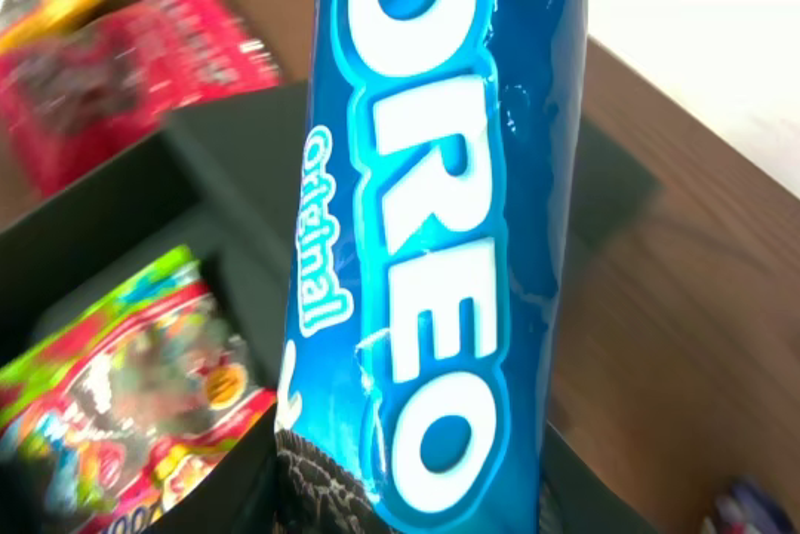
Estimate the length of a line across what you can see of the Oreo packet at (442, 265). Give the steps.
Physical size ≈ 4.1 cm
Opposite edges: (296, 251), (559, 277)
Apparent size = sqrt((559 - 296)^2 + (277 - 251)^2) = 264 px
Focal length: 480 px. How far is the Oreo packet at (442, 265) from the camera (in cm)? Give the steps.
Distance = focal length * physical size / apparent size = 480 * 4.1 / 264 = 7.5 cm
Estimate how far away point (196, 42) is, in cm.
31.5
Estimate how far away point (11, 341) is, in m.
0.273
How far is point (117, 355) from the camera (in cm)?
24.6
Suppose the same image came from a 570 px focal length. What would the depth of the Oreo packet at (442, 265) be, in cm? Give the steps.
Distance = focal length * physical size / apparent size = 570 * 4.1 / 264 = 8.9 cm
